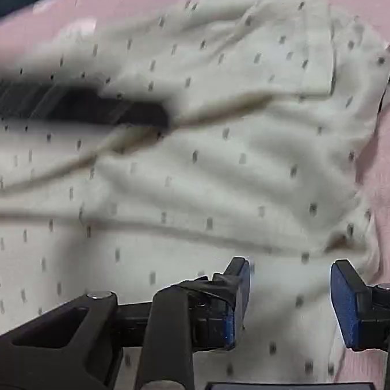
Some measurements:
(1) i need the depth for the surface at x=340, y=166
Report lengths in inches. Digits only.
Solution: 8.6
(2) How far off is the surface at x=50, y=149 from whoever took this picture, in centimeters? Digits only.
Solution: 36.6
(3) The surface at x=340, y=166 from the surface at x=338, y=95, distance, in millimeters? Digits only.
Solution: 58
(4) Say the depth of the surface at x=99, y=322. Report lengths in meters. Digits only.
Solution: 0.082
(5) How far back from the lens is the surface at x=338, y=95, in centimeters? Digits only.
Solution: 25.0
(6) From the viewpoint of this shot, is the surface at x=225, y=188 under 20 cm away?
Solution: no
